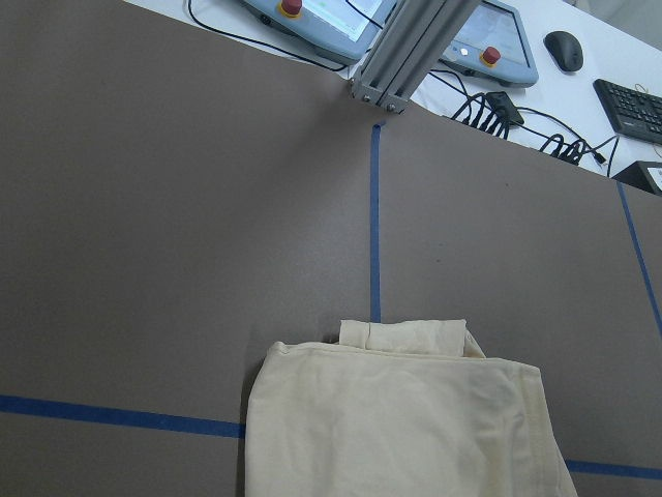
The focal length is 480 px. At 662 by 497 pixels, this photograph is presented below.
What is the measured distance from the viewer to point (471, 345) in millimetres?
447

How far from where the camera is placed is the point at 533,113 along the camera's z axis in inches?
34.62

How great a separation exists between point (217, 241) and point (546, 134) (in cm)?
69.4

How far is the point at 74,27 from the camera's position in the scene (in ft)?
1.473

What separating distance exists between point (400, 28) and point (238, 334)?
34.0 cm

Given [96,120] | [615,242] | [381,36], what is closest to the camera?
[96,120]

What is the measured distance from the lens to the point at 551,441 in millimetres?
429

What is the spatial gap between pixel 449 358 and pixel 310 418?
0.447 feet

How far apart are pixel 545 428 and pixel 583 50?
97.2 cm

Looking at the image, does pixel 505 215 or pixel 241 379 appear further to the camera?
pixel 505 215

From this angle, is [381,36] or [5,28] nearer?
[5,28]

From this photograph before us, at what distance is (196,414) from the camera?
339mm

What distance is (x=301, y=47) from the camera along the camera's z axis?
0.716 m

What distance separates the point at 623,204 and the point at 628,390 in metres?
0.284

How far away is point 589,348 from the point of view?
1.711 feet

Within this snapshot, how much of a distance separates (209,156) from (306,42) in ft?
1.210

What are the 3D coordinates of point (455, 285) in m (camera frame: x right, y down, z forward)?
(0.126, 0.034, 0.488)

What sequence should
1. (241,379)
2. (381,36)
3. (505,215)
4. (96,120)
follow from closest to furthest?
(241,379), (96,120), (381,36), (505,215)

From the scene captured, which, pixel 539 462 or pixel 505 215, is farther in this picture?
pixel 505 215

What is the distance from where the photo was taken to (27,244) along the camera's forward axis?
0.347 m

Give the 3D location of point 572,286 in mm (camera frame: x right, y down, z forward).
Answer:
(279, 40, 556)

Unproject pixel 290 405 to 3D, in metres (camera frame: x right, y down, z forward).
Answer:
(-0.031, 0.117, 0.366)

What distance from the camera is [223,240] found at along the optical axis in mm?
409
